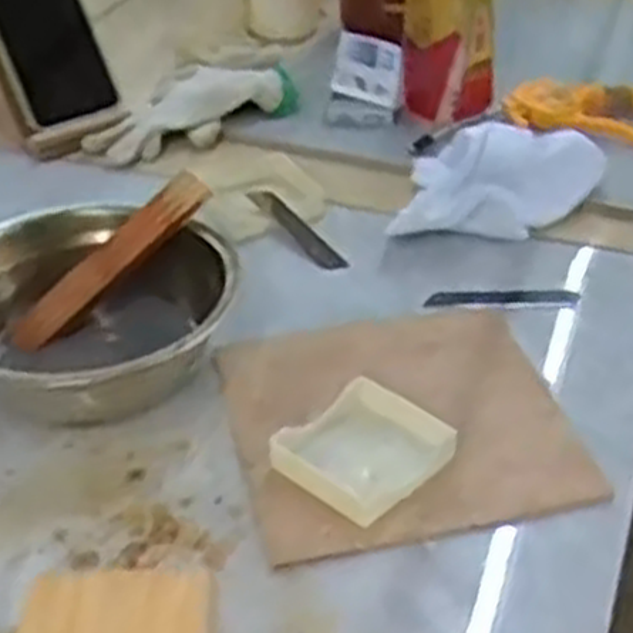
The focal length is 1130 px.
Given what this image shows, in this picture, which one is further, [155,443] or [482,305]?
[482,305]

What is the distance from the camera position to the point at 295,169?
0.853m

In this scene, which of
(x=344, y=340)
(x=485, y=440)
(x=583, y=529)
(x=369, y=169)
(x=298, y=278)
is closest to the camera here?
(x=583, y=529)

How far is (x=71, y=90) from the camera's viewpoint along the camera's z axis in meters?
0.926

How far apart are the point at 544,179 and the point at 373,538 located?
32.8cm

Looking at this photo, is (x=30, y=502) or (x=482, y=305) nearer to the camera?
(x=30, y=502)

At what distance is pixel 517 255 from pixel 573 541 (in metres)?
0.273

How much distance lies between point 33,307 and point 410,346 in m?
0.228

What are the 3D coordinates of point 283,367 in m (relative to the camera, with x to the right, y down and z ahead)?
(-0.019, 0.030, 0.669)

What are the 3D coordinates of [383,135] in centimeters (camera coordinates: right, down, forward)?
(5.4, -14.4, 90.7)

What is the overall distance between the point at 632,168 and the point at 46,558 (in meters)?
0.537

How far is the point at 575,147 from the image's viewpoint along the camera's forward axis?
79.7cm

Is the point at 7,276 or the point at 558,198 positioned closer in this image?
the point at 7,276

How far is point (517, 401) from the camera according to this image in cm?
64.8

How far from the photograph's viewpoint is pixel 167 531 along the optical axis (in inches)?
22.47

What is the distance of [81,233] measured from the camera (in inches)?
27.83

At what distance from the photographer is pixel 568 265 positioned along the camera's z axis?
0.764 meters

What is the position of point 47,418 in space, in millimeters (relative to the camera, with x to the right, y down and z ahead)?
(-152, 58, 644)

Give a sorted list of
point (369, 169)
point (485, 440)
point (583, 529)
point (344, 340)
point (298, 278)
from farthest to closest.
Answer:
point (369, 169), point (298, 278), point (344, 340), point (485, 440), point (583, 529)

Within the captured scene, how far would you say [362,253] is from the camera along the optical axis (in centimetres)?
77.4

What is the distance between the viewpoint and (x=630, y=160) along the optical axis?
866 millimetres

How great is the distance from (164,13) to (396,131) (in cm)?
30.4

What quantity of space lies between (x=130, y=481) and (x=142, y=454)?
1.9 cm
